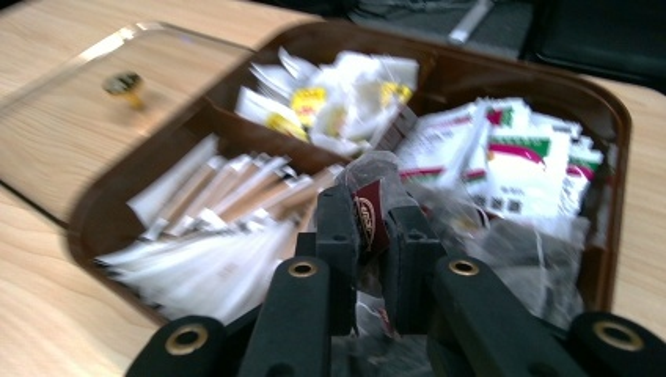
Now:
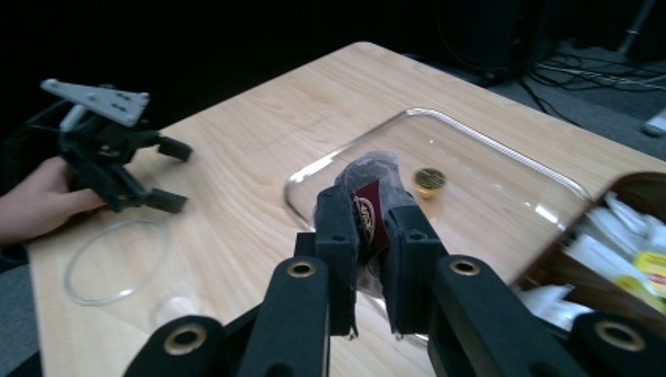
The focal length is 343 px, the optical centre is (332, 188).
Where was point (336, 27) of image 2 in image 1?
out of view
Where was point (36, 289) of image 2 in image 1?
out of view
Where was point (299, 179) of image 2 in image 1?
out of view
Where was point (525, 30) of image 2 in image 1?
out of view
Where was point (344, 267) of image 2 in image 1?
on the gripper
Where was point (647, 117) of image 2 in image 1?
[449, 31]
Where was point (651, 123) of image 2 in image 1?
[452, 36]
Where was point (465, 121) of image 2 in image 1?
[197, 29]
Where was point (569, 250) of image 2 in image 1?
[235, 107]
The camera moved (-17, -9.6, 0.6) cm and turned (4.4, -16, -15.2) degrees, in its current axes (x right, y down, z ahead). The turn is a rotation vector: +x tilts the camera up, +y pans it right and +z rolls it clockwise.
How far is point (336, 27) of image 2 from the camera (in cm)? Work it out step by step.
Match in image 1: out of view, so can't triangulate
Estimated depth ≈ 141.6 cm
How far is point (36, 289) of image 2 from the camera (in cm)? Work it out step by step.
Match in image 1: out of view, so can't triangulate
Estimated depth ≈ 33.9 cm
